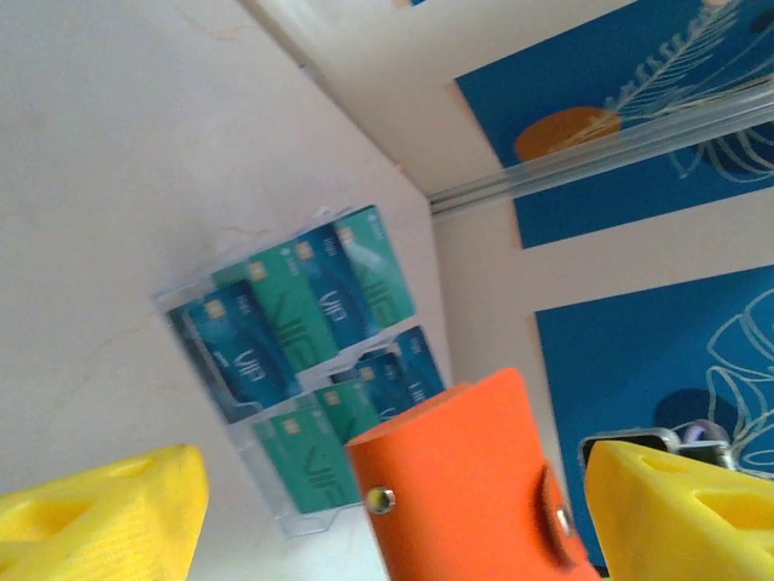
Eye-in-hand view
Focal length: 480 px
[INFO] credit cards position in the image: (304, 315)
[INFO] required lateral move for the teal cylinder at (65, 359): Teal cylinder not visible.
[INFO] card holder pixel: (472, 485)
